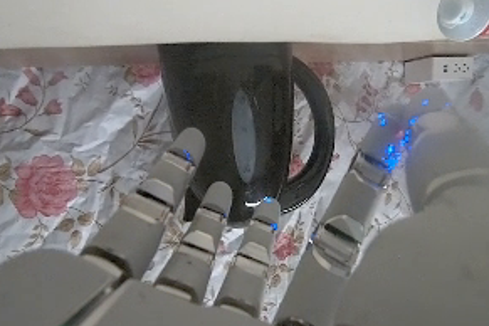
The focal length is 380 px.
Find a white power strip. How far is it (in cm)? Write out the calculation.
Pixel: (431, 69)
Endpoints: (405, 71), (473, 66)
Apparent span = sqrt((473 - 405)^2 + (71 - 66)^2) = 68 px
Real span ≈ 15.2 cm
Depth = focal length * real span / apparent span = 380 * 15.2 / 68 = 84.9 cm
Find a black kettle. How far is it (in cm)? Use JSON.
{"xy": [229, 79], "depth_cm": 39.6}
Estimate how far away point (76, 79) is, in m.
0.527
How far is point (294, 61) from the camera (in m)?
0.481
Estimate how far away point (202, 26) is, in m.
0.302
